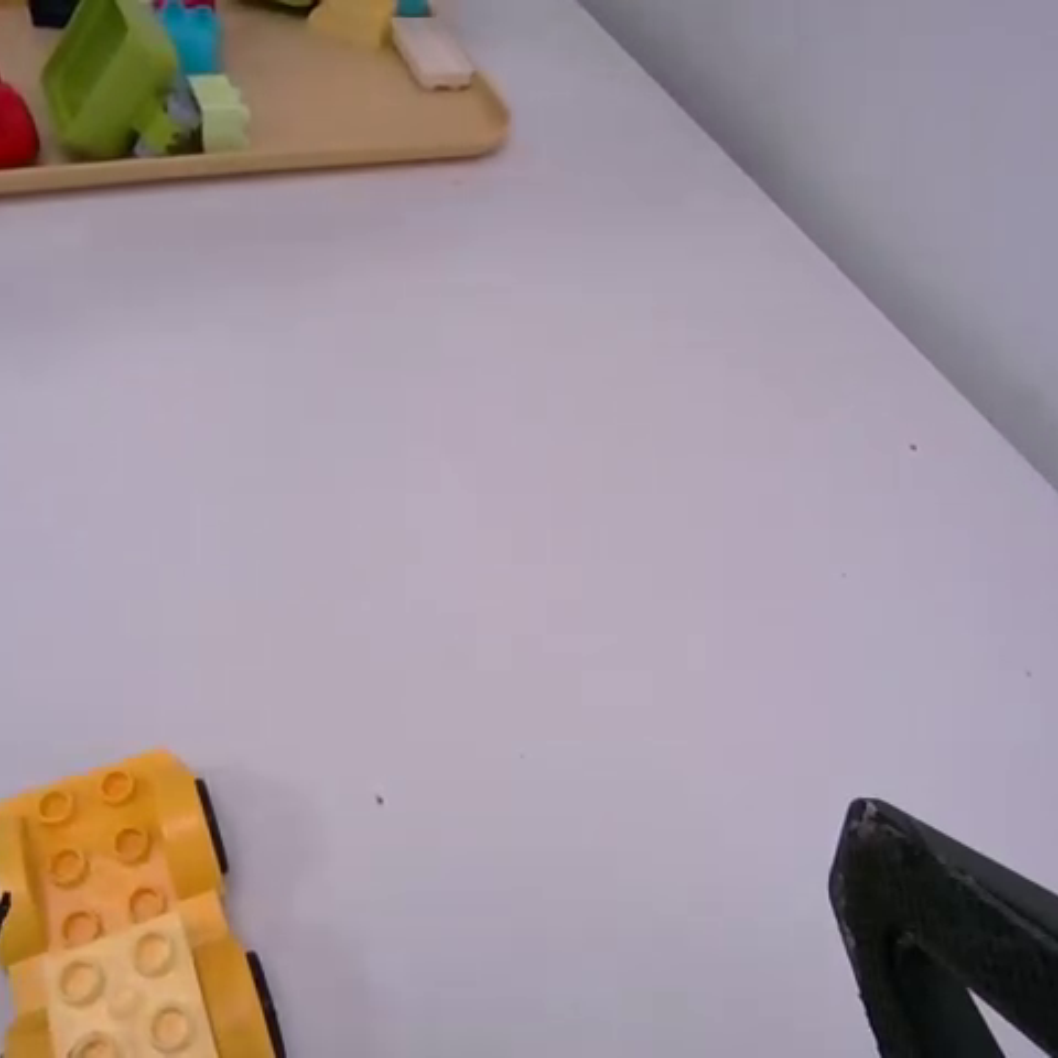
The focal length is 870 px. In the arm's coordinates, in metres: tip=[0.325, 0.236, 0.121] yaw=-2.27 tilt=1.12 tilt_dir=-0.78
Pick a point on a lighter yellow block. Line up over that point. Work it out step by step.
Lighter yellow block: pixel (126, 999)
Going straight down, the gripper lands at: (327, 1054)
Error right in the image ≈ -0.046 m
Error up in the image ≈ 0.005 m
Image right, in the arm's axes = (cos(yaw), sin(yaw)) = (cos(-2.27), sin(-2.27)) = (-0.644, -0.765)
Image up, in the arm's axes = (-sin(yaw), cos(yaw)) = (0.765, -0.644)
Move = error right · image right + error up · image up = -0.046 · (-0.644, -0.765) + 0.005 · (0.765, -0.644) = (0.033, 0.032) m
Goal = tip + move = (0.325, 0.236) + (0.033, 0.032) = (0.358, 0.268) m
Length of the move = √(0.033² + 0.032²) = 0.046 m
Lined up before moving (within 0.02 m)? 0.046 ≥ 0.02, so no
